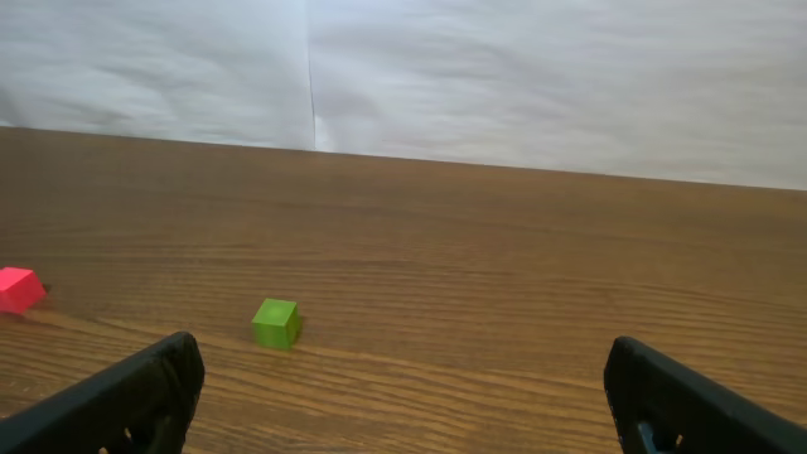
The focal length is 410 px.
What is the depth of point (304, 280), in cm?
39.0
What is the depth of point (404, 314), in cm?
35.2
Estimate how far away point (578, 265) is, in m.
0.42
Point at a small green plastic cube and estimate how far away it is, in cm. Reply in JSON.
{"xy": [275, 322], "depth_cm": 30.4}
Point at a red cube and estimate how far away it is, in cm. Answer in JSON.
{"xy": [20, 285], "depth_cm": 34.4}
